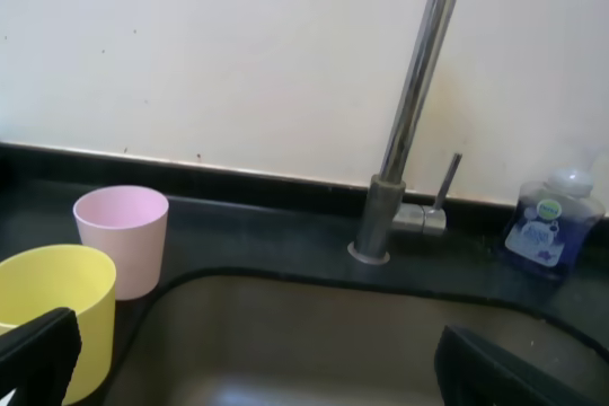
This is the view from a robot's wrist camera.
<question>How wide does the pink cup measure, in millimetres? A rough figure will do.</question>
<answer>66 millimetres.</answer>
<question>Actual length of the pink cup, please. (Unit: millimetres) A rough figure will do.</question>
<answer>104 millimetres.</answer>
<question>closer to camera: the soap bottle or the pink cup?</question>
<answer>The pink cup.</answer>
